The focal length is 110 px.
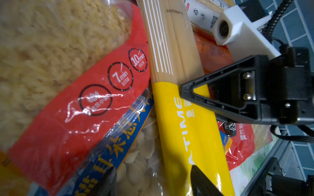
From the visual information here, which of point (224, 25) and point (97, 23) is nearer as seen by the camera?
point (97, 23)

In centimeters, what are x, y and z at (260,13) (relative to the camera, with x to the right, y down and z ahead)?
(12.5, -10.1, 12.8)

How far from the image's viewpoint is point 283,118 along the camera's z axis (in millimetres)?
96

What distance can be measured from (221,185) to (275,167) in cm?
39.0

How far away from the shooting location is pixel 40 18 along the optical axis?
0.278 feet

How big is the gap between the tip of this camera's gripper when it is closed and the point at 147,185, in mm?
30

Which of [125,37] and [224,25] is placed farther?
[224,25]

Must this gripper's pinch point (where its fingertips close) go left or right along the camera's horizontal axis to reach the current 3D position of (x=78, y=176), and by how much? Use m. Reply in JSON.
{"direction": "left", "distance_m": 0.054}

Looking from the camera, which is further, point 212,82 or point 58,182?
point 212,82

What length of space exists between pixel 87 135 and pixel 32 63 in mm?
59

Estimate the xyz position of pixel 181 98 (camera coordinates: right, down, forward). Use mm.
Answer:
(31, -9, 118)

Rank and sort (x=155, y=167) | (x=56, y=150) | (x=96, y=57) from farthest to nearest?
(x=155, y=167) > (x=96, y=57) > (x=56, y=150)

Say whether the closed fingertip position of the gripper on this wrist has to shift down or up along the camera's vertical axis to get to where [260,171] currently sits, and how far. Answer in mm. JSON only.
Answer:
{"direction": "down", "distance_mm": 118}

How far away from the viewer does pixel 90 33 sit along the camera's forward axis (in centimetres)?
9.6

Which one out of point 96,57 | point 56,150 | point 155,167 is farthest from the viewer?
point 155,167

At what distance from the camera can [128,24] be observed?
114 millimetres

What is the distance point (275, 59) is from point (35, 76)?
0.195 metres

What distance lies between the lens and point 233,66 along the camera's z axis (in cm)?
11.4

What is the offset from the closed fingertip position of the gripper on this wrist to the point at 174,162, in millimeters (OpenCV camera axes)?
(22, -1, 11)

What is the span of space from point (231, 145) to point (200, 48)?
0.586 feet

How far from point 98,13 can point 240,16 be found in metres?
0.154

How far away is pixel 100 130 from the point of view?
8.3 centimetres

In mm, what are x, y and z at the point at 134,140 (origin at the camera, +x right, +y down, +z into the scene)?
(-17, 30, 106)

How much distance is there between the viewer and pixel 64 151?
0.073 meters

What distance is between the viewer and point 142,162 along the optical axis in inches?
4.45

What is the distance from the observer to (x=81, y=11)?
9.9 centimetres

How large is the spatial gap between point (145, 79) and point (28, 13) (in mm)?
97
